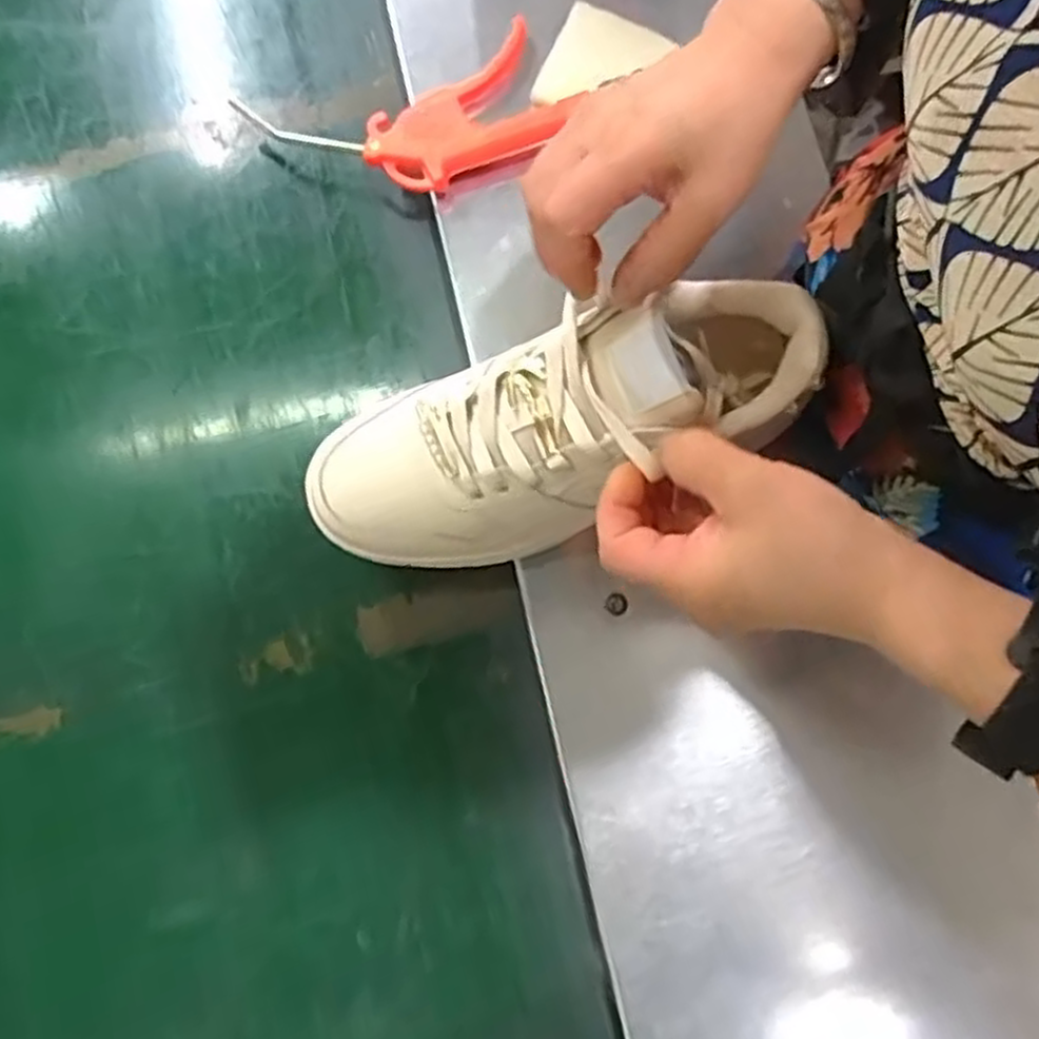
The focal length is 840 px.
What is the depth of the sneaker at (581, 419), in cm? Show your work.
Edge pixels: (326, 540), (814, 304)
Real size across the view ≈ 25.9 cm
Apparent size = √((814 − 326)² + (540 − 304)²) = 542 px
Distance from the camera = focal length × real size / apparent size = 840 × 25.9 / 542 = 40.1 cm
